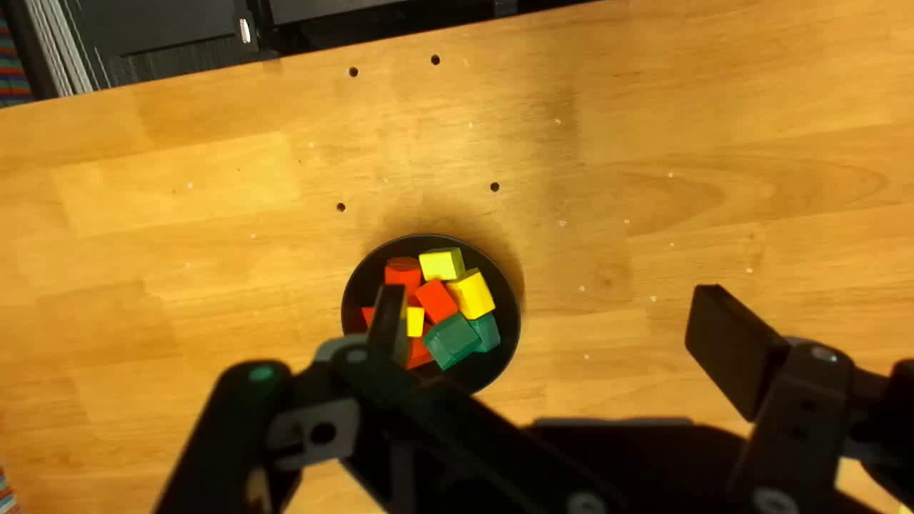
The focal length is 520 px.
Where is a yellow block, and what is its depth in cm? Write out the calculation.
Location: (468, 290)
Opposite edges: (462, 277), (483, 314)
Apparent size = √((483 − 462)² + (314 − 277)²) = 43 px
Actual size ≈ 4.2 cm
Distance from the camera = focal length × actual size ÷ apparent size = 520 × 4.2 ÷ 43 = 50.8 cm
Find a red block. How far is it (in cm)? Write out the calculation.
Location: (436, 300)
Opposite edges: (426, 283), (446, 318)
Apparent size = √((446 − 426)² + (318 − 283)²) = 40 px
Actual size ≈ 4.1 cm
Distance from the camera = focal length × actual size ÷ apparent size = 520 × 4.1 ÷ 40 = 53.3 cm
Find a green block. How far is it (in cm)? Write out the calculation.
Location: (452, 340)
Opposite edges: (431, 353), (470, 327)
Apparent size = √((470 − 431)² + (353 − 327)²) = 47 px
Actual size ≈ 4.7 cm
Distance from the camera = focal length × actual size ÷ apparent size = 520 × 4.7 ÷ 47 = 52.0 cm
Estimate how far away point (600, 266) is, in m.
0.533
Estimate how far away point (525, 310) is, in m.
0.554
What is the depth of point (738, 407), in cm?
13.5
